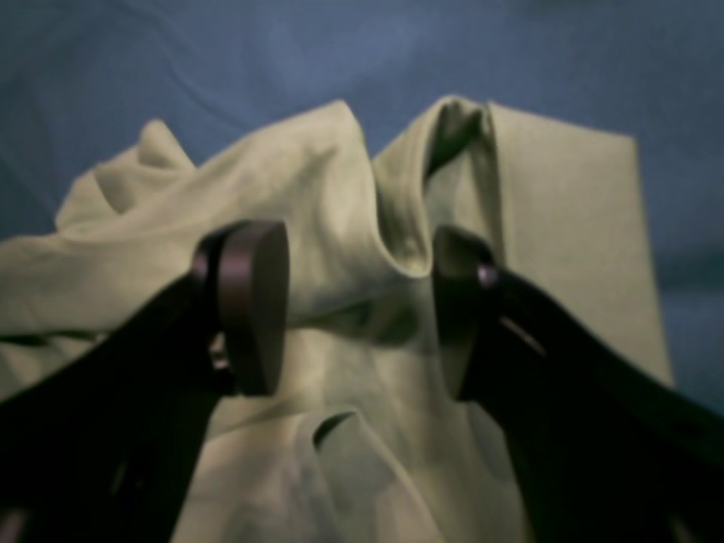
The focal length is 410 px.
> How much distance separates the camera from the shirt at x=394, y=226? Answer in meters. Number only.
0.137
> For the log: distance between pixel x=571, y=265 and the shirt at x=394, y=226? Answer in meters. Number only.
0.054
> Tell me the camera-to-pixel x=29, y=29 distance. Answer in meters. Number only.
0.331
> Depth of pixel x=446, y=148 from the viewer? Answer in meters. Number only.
0.138
